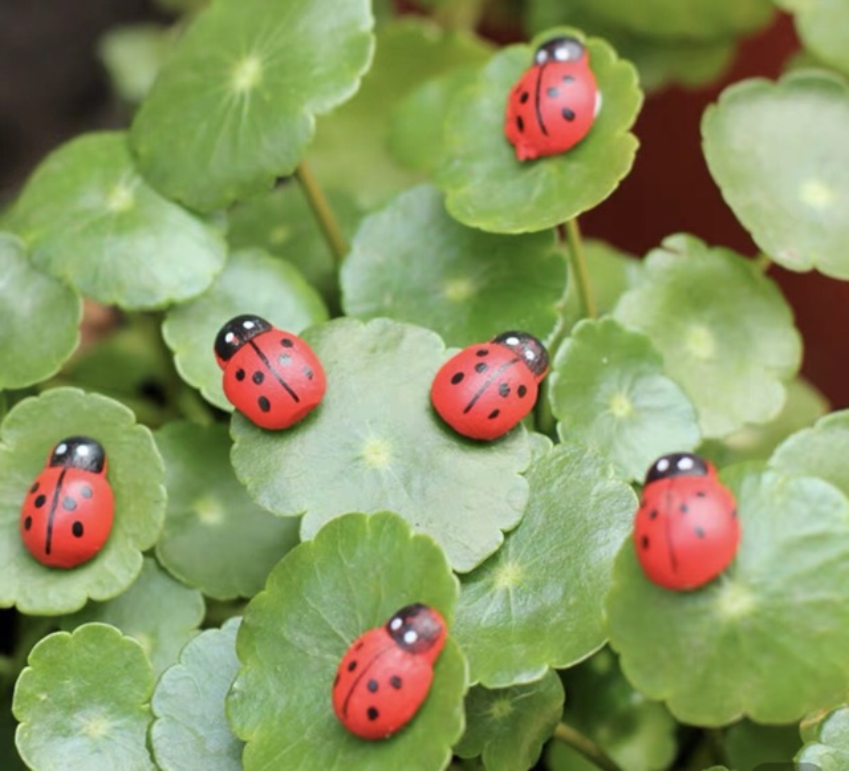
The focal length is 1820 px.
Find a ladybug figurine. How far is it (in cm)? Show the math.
Pixel: (685, 523)
Edges: (685, 453), (685, 589)
Apparent span = 589 - 453 = 136 px
True span ~ 1.2 cm
Distance from the camera = focal length * true span / apparent span = 1820 * 1.2 / 136 = 16.1 cm
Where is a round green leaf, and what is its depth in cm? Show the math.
Pixel: (385, 446)
Edges: (236, 414), (523, 502)
Apparent span = sqrt((523 - 236)**2 + (502 - 414)**2) = 300 px
True span ~ 3.0 cm
Distance from the camera = focal length * true span / apparent span = 1820 * 3.0 / 300 = 18.2 cm
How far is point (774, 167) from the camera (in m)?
0.217
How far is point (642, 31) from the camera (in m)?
0.266
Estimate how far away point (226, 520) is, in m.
0.205
